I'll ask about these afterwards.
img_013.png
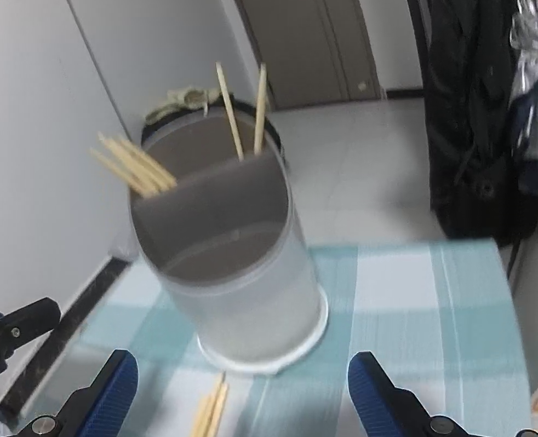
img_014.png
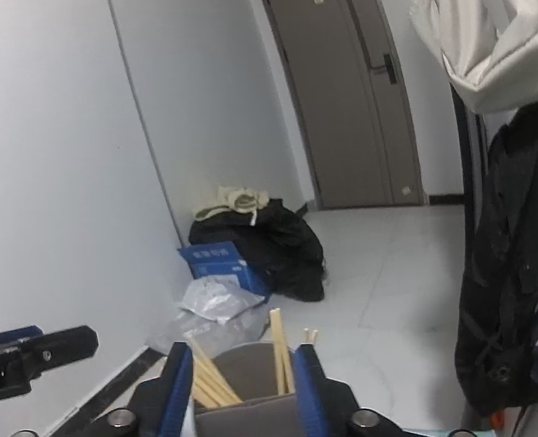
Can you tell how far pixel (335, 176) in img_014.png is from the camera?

102.4 in.

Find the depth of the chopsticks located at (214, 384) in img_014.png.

10.5 in.

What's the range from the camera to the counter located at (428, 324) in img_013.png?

9.5 in.

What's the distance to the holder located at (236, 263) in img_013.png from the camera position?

8.1 in.

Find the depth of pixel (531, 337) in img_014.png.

12.1 in.

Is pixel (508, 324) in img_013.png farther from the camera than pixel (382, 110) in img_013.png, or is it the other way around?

Pixel (382, 110) in img_013.png.

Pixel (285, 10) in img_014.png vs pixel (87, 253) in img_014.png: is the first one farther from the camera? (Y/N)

Y.

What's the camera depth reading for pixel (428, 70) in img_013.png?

14.4 in.

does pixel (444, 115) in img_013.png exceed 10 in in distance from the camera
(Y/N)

Y.

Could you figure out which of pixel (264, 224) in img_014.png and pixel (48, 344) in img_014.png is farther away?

Pixel (264, 224) in img_014.png.

